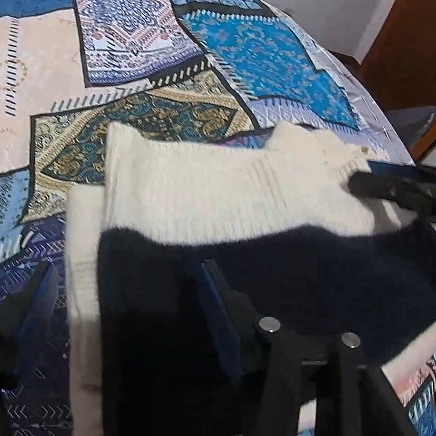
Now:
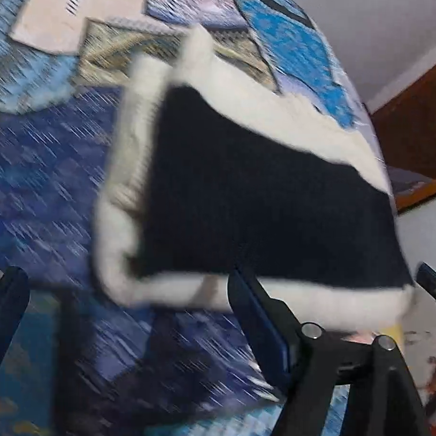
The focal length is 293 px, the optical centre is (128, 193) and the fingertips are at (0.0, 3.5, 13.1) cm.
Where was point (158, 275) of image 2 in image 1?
out of view
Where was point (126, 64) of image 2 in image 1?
[76, 164]
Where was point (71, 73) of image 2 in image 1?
[25, 193]
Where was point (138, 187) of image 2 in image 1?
[94, 373]
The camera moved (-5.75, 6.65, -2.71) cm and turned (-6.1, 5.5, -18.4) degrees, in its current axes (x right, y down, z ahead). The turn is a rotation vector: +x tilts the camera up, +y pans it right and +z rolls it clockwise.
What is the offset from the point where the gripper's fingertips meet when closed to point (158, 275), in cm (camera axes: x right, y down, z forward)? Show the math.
In image 1: out of view, so can't triangulate
Estimated depth ≈ 13.8 cm
Right of the camera ≈ 1.5 cm
Down from the camera ≈ 4.0 cm
Offset = (right, down, depth) − fingertips = (1.5, 4.0, 13.8) − (0.0, 3.5, 13.1) = (1.5, 0.5, 0.7) cm
Between the fingers? maybe
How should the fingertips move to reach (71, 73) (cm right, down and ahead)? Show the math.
In image 1: (25, 193)
Lens distortion: significant, but it mostly cancels in the depth
With the camera's turn undone = (25, 193) rotated by (6.1, -5.5, 18.4) degrees = (2, 123)
Disparity in x = 2 − 71 = -69 px
Pixels from centre = 2 − 128 = -126 px
Depth = (focal length × move right − pixels from centre × move ahead) / disparity = (293 × (-5.75) − (-126) × (-2.71)) / (-69) = (-1684.75 − 341.46) / (-69) = -2026.21 / (-69) = 29.4 cm
Right of the camera ≈ -6.1 cm
Down from the camera ≈ -13.0 cm
Offset = (right, down, depth) − fingertips = (-6.1, -13.0, 29.4) − (0.0, 3.5, 13.1) = (-6.1, -16.5, 16.3) cm
Between the fingers? no
